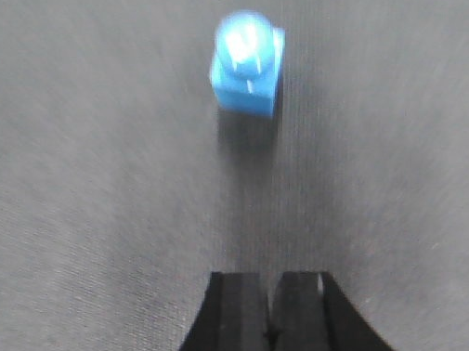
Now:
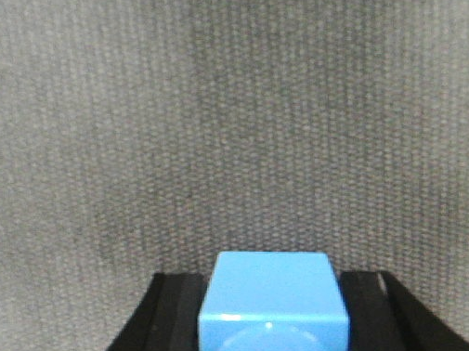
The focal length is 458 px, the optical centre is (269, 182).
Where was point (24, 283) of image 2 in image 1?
[125, 40]
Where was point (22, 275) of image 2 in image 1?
[125, 36]
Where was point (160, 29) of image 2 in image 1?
out of view
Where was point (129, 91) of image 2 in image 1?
out of view
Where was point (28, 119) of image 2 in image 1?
out of view
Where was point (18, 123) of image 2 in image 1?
out of view
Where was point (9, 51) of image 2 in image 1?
out of view
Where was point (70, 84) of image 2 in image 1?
out of view
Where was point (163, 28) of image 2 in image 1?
out of view
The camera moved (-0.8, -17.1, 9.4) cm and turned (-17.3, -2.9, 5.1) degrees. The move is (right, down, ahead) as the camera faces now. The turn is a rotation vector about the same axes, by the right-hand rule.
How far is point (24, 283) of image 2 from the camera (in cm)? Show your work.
In image 1: (125, 40)
Lens distortion: small
With the camera's turn undone = (125, 40) rotated by (17.3, 2.9, -5.1) degrees = (110, -113)
Disparity in y = -113 - 283 = -396 px
Pixels from centre = -113 - 182 = -295 px
Depth = (focal length · move down - pixels from centre · move ahead) / disparity = (458 · (-17.1) - (-295) · 9.4) / (-396) = (-7831.8 - (-2773)) / (-396) = -5058.8 / (-396) = 12.8 cm
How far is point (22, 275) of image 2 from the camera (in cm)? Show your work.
In image 1: (125, 36)
Lens distortion: small
With the camera's turn undone = (125, 36) rotated by (17.3, 2.9, -5.1) degrees = (109, -119)
Disparity in y = -119 - 275 = -394 px
Pixels from centre = -119 - 182 = -301 px
Depth = (focal length · move down - pixels from centre · move ahead) / disparity = (458 · (-17.1) - (-301) · 9.4) / (-394) = (-7831.8 - (-2829.4)) / (-394) = -5002.4 / (-394) = 12.7 cm
